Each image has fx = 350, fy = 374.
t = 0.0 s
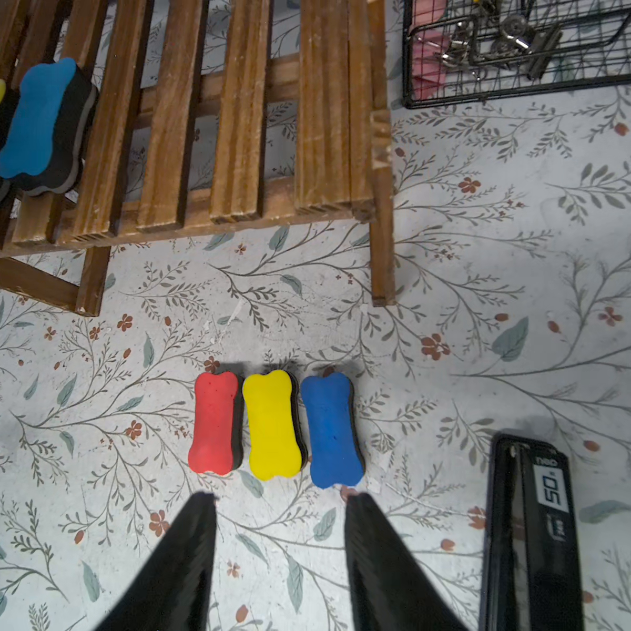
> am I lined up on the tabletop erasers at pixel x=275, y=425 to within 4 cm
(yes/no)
No
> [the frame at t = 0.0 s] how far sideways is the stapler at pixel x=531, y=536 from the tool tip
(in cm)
right by 12.8
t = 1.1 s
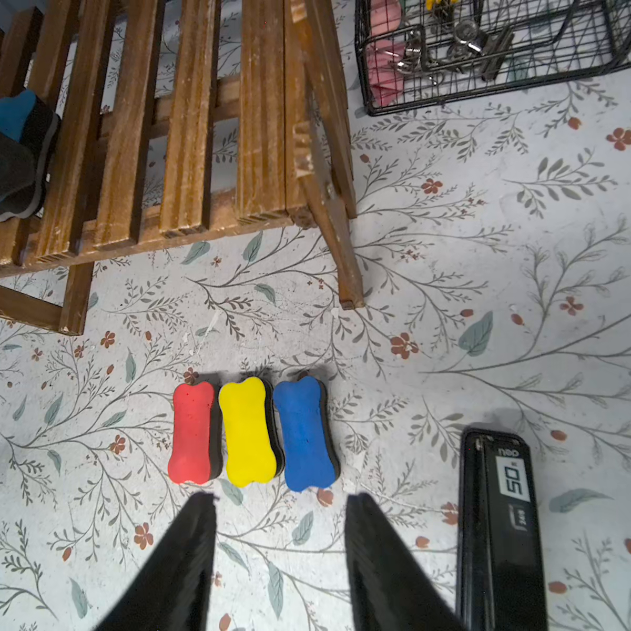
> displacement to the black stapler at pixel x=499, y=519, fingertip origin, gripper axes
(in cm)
right by 11.3 / down by 8.8 / forward by 5.9
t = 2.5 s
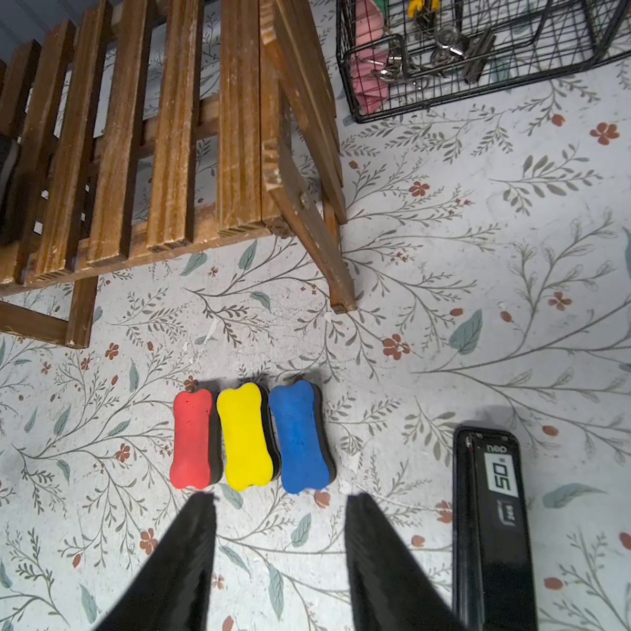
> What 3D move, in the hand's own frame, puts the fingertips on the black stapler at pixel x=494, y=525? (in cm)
right by 11.0 / down by 8.9 / forward by 5.7
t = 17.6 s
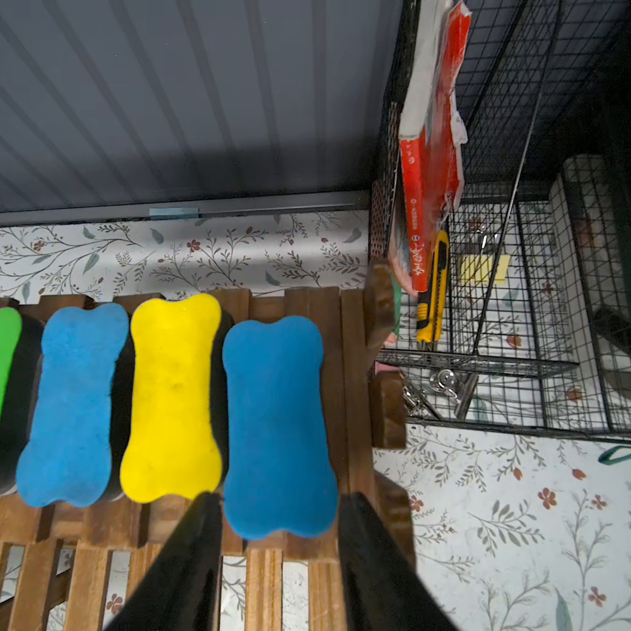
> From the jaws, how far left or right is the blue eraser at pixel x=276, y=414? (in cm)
left by 0.3
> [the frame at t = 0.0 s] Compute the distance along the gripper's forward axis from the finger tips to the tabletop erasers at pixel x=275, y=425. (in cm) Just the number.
13.5
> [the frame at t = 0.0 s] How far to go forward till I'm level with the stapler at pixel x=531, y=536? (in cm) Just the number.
5.4
